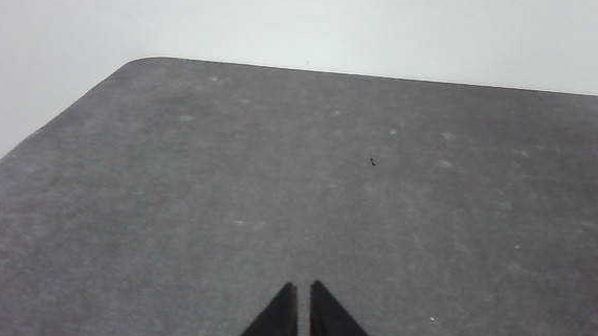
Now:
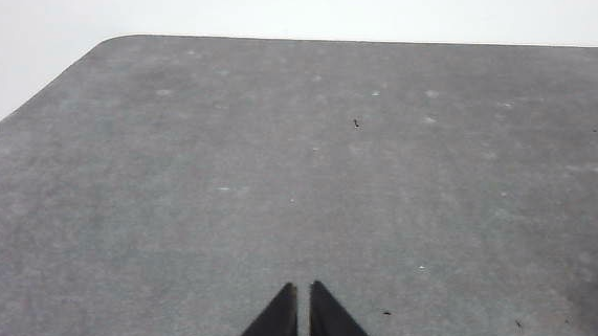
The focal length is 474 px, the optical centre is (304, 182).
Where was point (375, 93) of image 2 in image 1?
[392, 132]
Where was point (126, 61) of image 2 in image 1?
[150, 84]
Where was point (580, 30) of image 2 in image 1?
out of view
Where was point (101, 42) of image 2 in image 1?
[127, 62]
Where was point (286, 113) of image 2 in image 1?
[304, 147]
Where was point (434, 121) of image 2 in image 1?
[450, 165]
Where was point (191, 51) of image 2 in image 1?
[214, 78]
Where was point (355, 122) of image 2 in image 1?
[372, 161]
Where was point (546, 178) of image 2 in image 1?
[560, 232]
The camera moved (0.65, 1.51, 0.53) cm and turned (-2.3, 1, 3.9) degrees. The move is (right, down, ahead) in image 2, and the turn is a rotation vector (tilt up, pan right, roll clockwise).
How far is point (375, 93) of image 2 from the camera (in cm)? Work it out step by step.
In image 1: (392, 132)
Lens distortion: small
Without the rotation = (392, 132) rotated by (2.3, -1, -3.9) degrees = (380, 107)
Shift in y = 107 - 93 = 14 px
Pixels from centre = 107 - 182 = -75 px
Depth = (focal length * move down - pixels from centre * move ahead) / shift = (474 * 1.51 - (-75) * 0.53) / 14 = (715.74 - (-39.75)) / 14 = 755.49 / 14 = 54.0 cm
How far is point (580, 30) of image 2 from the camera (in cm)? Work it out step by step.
In image 1: out of view, so can't triangulate
Estimated depth: about 71.3 cm
